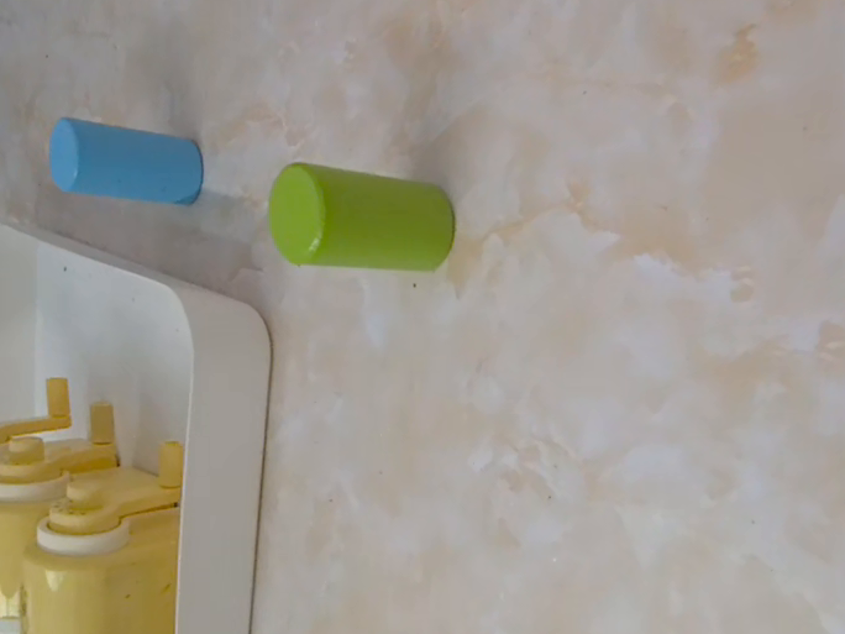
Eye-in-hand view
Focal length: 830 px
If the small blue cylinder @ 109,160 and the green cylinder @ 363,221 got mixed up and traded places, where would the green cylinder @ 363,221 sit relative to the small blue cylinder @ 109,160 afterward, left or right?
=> Left
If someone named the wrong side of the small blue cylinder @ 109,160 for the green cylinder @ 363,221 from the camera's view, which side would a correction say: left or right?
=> Right
